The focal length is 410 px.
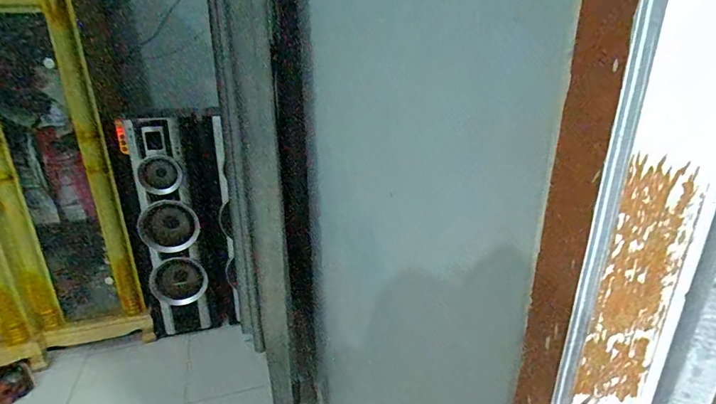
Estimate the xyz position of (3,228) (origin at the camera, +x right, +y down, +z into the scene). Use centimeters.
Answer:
(-124.8, 9.4, 143.1)

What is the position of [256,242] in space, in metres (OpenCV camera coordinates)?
(-0.381, 0.151, 1.529)

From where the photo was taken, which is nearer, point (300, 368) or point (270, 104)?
point (270, 104)

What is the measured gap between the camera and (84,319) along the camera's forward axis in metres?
1.603

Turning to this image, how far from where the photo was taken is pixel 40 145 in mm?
1372

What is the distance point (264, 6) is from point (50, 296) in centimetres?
145.6

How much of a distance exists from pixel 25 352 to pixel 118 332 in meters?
0.311

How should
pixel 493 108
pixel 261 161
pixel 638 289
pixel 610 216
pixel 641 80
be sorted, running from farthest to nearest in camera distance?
pixel 261 161 → pixel 493 108 → pixel 638 289 → pixel 610 216 → pixel 641 80

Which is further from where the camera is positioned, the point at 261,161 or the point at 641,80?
the point at 261,161

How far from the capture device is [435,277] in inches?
53.52

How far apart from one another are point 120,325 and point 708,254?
187.7 centimetres

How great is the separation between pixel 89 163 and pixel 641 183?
1.630 metres

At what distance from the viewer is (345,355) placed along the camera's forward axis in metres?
1.369

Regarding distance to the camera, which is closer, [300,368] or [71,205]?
[300,368]

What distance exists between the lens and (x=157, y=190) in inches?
59.42

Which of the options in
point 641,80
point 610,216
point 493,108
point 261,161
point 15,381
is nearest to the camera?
point 641,80

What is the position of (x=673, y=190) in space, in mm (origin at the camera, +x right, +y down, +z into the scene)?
(203, -7, 261)

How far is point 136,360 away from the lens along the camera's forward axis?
160.0 cm

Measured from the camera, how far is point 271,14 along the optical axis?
0.890 metres

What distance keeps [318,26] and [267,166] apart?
0.523 metres

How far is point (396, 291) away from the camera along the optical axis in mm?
1376

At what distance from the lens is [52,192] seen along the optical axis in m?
1.478

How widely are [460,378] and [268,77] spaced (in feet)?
3.511
